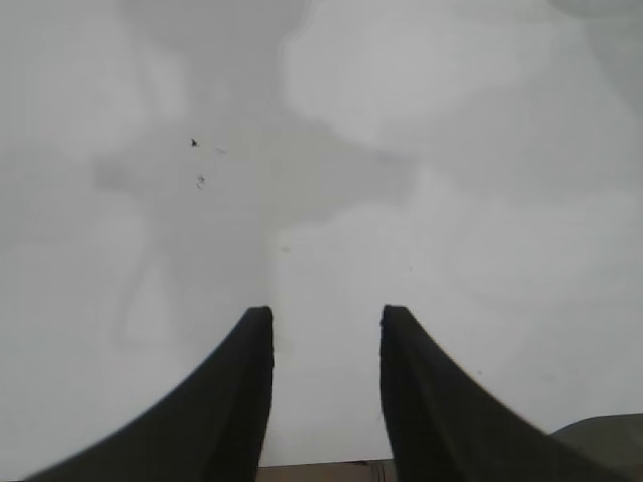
Between point (578, 174) and point (532, 419), the lens is nearest to point (578, 174).
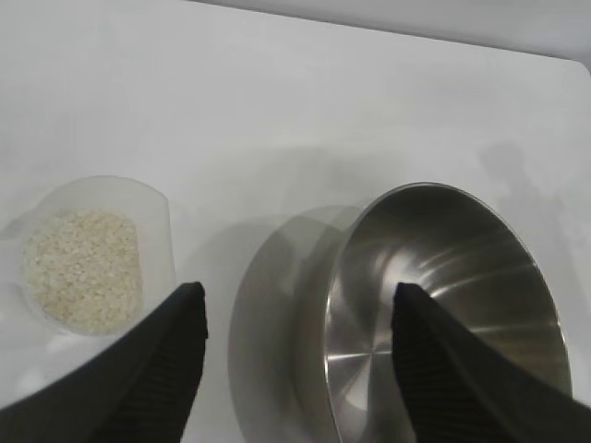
Between point (304, 113) and point (38, 147), the lens is nearest to point (38, 147).
